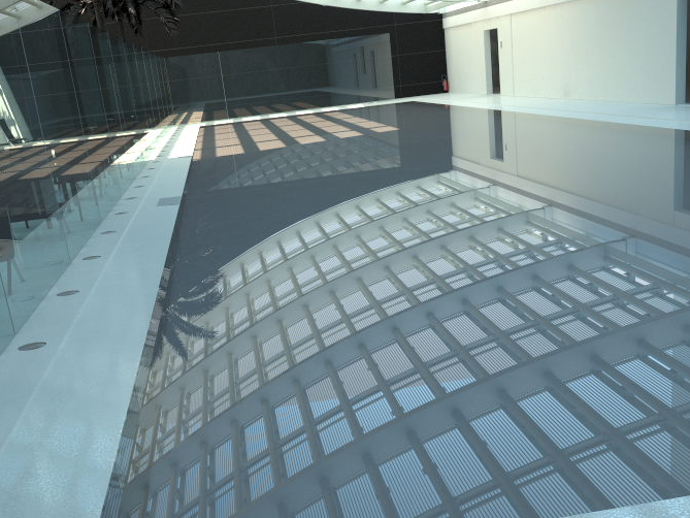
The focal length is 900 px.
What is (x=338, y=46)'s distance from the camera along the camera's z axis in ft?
127

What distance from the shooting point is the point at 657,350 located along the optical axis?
500 cm

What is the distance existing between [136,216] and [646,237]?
288 inches

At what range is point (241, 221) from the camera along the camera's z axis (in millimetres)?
11365

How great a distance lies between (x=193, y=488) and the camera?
12.7 ft

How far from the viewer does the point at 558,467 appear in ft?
12.1

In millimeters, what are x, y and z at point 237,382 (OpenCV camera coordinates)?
(-632, 723, 5253)

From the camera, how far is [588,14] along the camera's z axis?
25.2m

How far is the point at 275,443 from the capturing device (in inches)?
169

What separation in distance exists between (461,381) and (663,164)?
835cm

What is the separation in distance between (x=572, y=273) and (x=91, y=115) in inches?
331

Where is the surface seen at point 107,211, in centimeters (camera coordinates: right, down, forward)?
(-338, -66, 1309)

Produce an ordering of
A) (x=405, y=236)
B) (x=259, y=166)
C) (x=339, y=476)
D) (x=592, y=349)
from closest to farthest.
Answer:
(x=339, y=476), (x=592, y=349), (x=405, y=236), (x=259, y=166)

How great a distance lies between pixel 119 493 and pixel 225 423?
83 cm

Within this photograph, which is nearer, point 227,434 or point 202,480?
point 202,480

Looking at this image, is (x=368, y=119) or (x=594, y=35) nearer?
(x=594, y=35)

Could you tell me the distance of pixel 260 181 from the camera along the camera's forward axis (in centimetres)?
1551

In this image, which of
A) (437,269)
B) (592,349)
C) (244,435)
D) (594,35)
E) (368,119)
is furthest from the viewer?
(368,119)

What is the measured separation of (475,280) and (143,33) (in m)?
34.3

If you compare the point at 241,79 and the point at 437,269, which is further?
the point at 241,79

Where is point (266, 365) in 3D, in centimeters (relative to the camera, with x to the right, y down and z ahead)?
(-48, 66, 551)

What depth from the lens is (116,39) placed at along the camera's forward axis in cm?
1864

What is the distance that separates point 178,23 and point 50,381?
32436 mm
